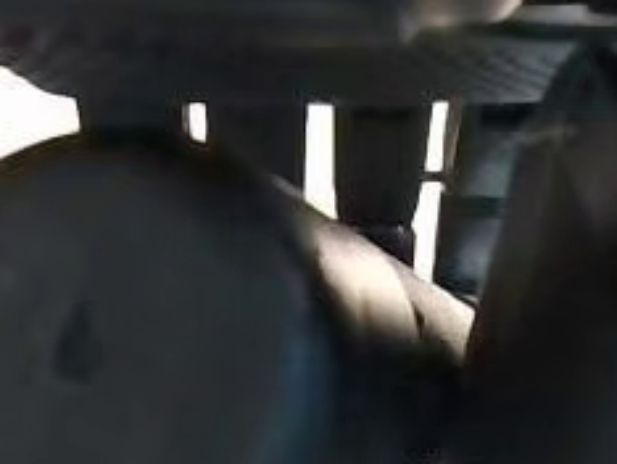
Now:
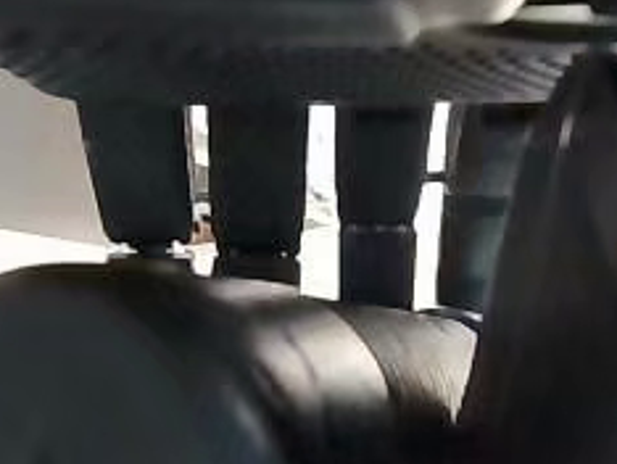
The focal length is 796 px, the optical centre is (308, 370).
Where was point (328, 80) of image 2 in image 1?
on the gripper
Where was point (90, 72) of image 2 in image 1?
on the gripper
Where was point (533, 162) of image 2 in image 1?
on the gripper
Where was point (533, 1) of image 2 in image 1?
on the gripper
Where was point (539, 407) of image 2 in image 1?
on the gripper
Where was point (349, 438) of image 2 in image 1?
on the gripper
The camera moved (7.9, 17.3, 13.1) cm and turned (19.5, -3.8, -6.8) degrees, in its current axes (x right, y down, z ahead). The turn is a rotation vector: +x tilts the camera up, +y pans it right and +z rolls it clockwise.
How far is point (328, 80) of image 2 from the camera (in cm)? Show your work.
Match in image 1: it moves with the camera, so can't triangulate
Depth ≈ 9.6 cm
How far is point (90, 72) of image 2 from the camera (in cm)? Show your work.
Match in image 1: it moves with the camera, so can't triangulate
Depth ≈ 8.9 cm
